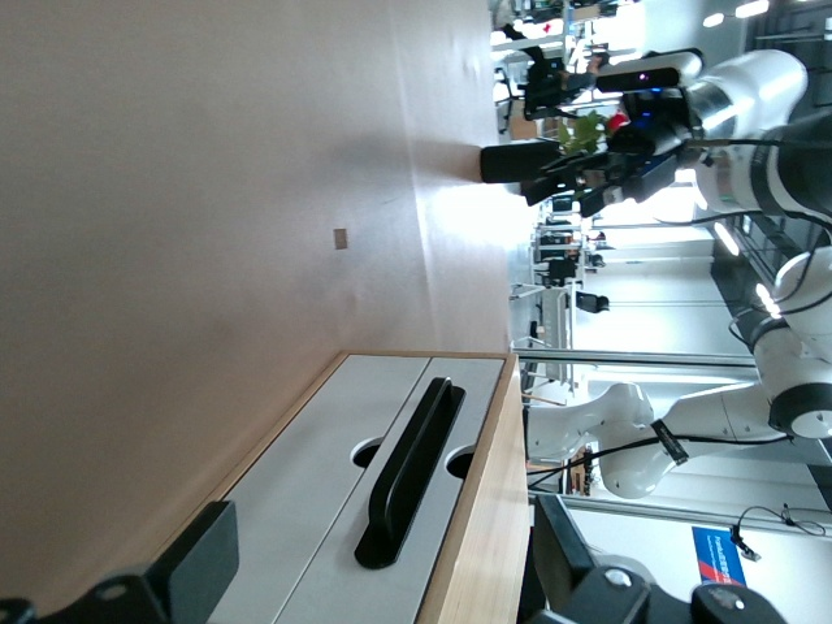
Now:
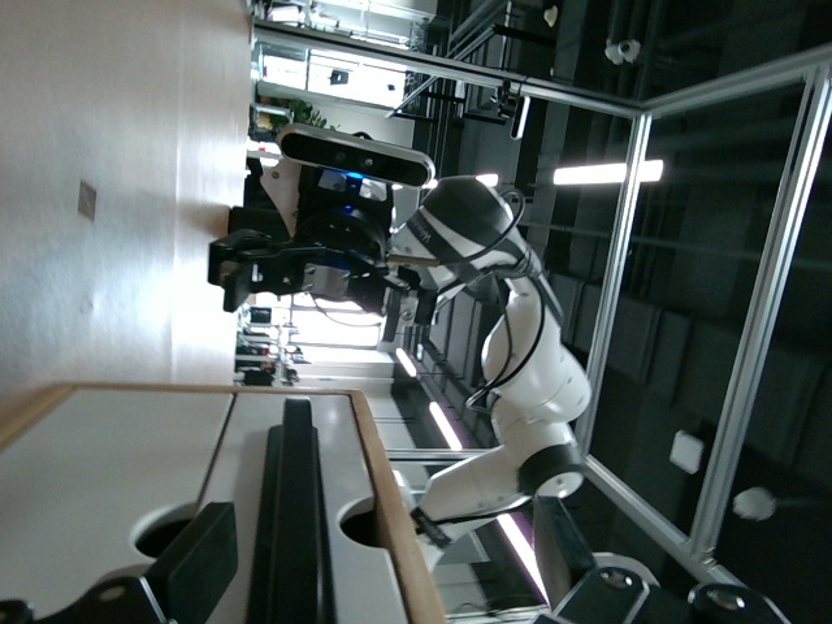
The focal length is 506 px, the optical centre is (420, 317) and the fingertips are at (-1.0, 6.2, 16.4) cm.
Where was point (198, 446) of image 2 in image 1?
[397, 399]
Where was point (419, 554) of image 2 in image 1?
[477, 486]
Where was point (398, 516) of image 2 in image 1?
[480, 460]
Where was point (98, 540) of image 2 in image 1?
[338, 454]
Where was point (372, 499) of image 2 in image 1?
[475, 446]
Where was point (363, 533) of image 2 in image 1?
[465, 466]
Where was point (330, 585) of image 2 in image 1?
[422, 494]
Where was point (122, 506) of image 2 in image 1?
[352, 436]
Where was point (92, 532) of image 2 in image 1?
[337, 450]
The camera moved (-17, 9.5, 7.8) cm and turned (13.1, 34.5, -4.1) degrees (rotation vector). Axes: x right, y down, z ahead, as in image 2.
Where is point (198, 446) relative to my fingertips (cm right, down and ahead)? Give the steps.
Same point in image 1: (397, 399)
Lens distortion: small
Corrected for the turn = (397, 399) rotated by (-13.1, -34.5, 4.1) degrees = (4, 553)
Parallax in x = 4 − 198 = -194 px
Pixels from centre = 4 − 420 = -416 px
Depth = (focal length × move right − pixels from centre × move ahead) / parallax = (506 × (-17) − (-416) × 7.8) / (-194) = (-8602 − (-3244.8)) / (-194) = -5357.2 / (-194) = 27.6 cm
Right of the camera = (x − centre x) × depth / focal length = (198 − 420) × 27.6 / 506 = -12.1 cm
Down from the camera = (y − centre y) × depth / focal length = (446 − 317) × 27.6 / 506 = 7.0 cm
Offset = (right, down, depth) − fingertips = (-12.1, 7.0, 27.6) − (-1.0, 6.2, 16.4) = (-11.1, 0.8, 11.2) cm
Would closing now pinch that exact spot? no
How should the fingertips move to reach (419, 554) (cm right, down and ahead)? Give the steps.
Same point in image 1: (477, 486)
Lens distortion: small
Corrected for the turn = (477, 486) rotated by (-13.1, -34.5, 4.1) degrees = (113, 660)
Parallax in x = 113 − 419 = -306 px
Pixels from centre = 113 − 420 = -307 px
Depth = (focal length × move right − pixels from centre × move ahead) / parallax = (506 × (-17) − (-307) × 7.8) / (-306) = (-8602 − (-2394.6)) / (-306) = -6207.4 / (-306) = 20.3 cm
Right of the camera = (x − centre x) × depth / focal length = (419 − 420) × 20.3 / 506 = 0.0 cm
Down from the camera = (y − centre y) × depth / focal length = (554 − 317) × 20.3 / 506 = 9.5 cm
Offset = (right, down, depth) − fingertips = (0.0, 9.5, 20.3) − (-1.0, 6.2, 16.4) = (1.0, 3.3, 3.9) cm
Would closing now pinch that exact spot? no
